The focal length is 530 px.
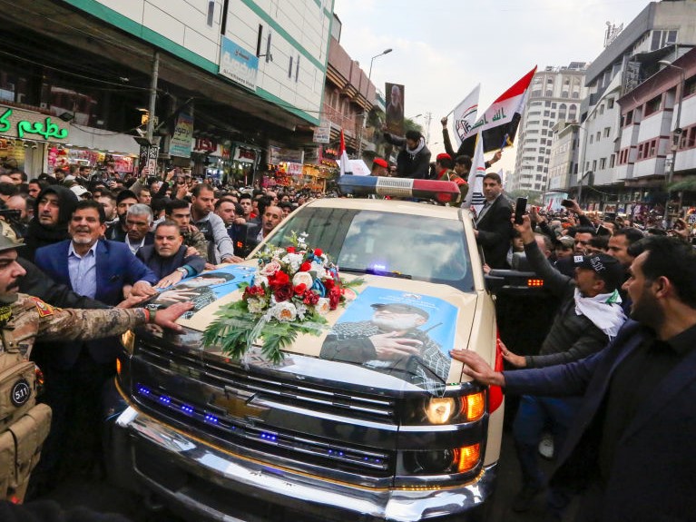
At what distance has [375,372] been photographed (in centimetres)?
242

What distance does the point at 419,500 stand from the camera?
93.2 inches

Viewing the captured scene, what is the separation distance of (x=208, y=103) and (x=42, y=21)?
11894mm

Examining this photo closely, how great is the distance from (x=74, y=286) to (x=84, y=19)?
41.1 ft

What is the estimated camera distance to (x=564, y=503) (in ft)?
10.6

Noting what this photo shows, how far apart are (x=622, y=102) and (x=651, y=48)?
599 centimetres

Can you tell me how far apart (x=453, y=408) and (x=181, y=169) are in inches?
905

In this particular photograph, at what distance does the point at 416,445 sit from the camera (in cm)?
240

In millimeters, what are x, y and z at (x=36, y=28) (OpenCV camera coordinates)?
(-8063, -6014, 13371)

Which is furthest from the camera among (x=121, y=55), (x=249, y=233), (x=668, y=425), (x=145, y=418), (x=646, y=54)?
(x=646, y=54)

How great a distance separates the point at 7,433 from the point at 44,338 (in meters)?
0.59

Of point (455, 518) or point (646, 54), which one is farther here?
point (646, 54)

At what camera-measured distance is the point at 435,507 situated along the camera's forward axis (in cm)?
235

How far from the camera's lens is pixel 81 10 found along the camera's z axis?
1264 centimetres

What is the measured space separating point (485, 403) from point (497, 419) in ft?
0.65

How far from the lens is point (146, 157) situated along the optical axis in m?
16.2

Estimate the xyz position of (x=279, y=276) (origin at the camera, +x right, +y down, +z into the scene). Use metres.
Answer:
(-0.40, 0.09, 3.03)

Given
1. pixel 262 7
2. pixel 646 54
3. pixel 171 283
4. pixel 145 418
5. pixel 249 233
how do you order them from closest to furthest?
pixel 145 418
pixel 171 283
pixel 249 233
pixel 262 7
pixel 646 54

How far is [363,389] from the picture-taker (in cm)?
238

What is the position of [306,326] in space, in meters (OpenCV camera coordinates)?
(-0.22, 0.35, 2.80)

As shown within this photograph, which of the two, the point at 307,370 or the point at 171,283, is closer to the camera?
the point at 307,370

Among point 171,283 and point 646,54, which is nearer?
point 171,283

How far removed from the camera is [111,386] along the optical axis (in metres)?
3.24
